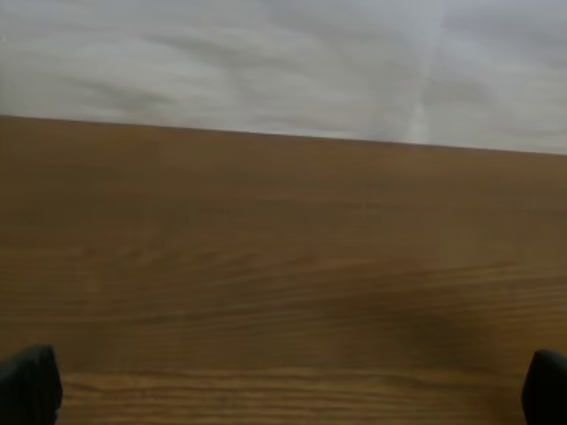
**Estimate the camera's range to the spot at (387, 17). Measure in centimetres. Just the number.**
57.4

**Estimate depth: the spot at (254, 184). Measure in centimetres. Just the number.**
52.0

**How much further from the camera does the spot at (366, 9) appear to be than the spot at (497, 239)? Measure in centimetres. Just the number.**
8.4

**what depth is the spot at (112, 322) at
Measure in centimetres. Just the number.**
33.3

